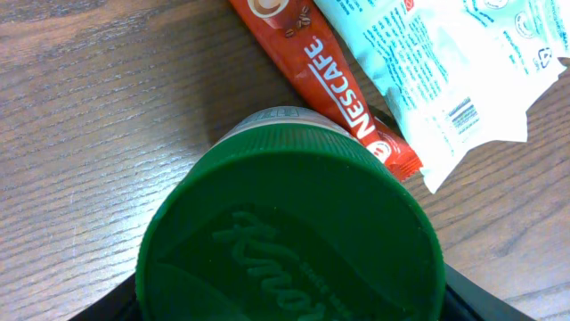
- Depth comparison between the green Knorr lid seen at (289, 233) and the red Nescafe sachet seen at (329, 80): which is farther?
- The red Nescafe sachet
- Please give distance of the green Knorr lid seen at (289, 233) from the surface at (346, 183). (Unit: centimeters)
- 1.7 cm
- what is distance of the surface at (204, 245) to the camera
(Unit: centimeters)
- 6.4 cm
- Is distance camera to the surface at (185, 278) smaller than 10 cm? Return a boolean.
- True
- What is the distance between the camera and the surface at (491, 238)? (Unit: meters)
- 0.175 m
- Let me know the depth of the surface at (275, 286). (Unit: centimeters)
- 6.6 cm
